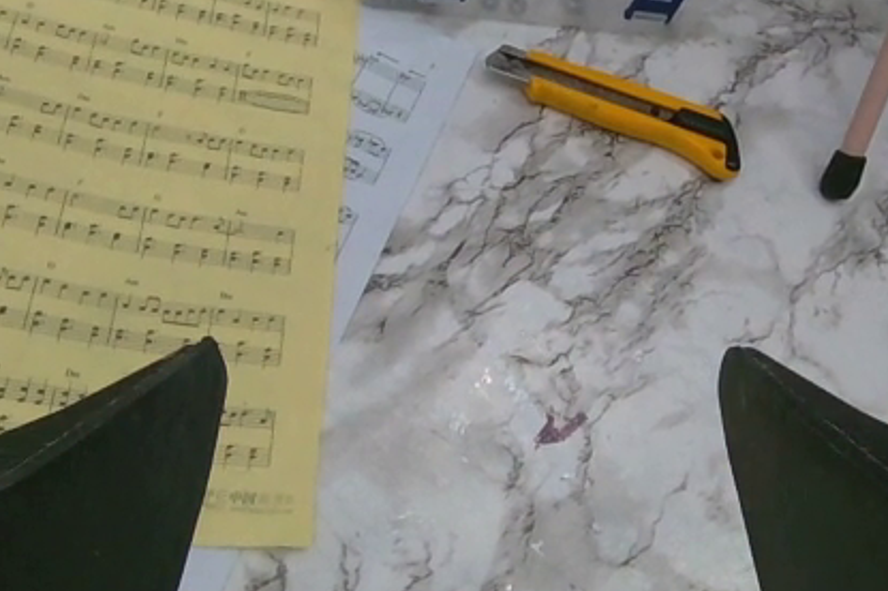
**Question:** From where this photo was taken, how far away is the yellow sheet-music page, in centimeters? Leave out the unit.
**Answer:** 35.9

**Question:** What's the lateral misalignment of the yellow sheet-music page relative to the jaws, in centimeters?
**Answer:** 17.5 to the left

